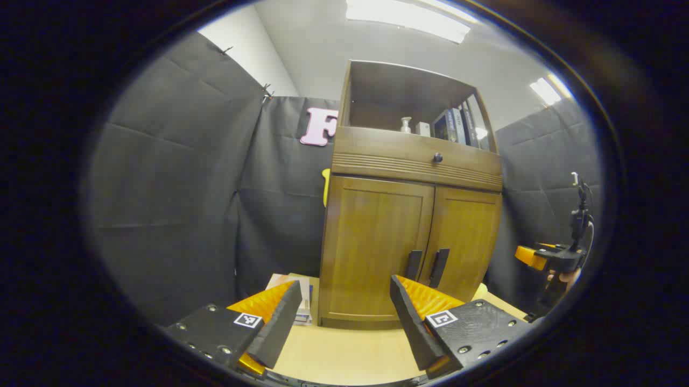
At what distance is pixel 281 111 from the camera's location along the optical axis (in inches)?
40.65

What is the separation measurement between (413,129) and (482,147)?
396 millimetres

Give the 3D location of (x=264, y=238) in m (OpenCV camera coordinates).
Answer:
(-0.468, 0.286, 0.903)

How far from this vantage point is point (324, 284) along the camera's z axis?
44.4cm

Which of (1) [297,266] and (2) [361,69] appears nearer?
(2) [361,69]

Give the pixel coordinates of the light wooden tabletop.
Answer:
[344,349]

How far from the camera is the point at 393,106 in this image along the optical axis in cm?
82.8

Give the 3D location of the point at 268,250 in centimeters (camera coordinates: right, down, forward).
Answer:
(-45.0, 36.8, 90.0)

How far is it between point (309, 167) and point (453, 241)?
87.9 centimetres

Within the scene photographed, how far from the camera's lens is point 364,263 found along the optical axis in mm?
445

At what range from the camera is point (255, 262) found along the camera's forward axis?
2.828 feet

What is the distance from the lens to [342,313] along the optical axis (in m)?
0.44

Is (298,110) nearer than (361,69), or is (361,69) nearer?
(361,69)

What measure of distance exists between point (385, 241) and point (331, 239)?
147mm

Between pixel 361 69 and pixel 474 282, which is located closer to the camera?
pixel 474 282

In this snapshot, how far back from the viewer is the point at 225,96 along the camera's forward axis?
0.65 m

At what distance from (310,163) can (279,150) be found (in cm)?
22.5

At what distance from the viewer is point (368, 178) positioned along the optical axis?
45.7 centimetres
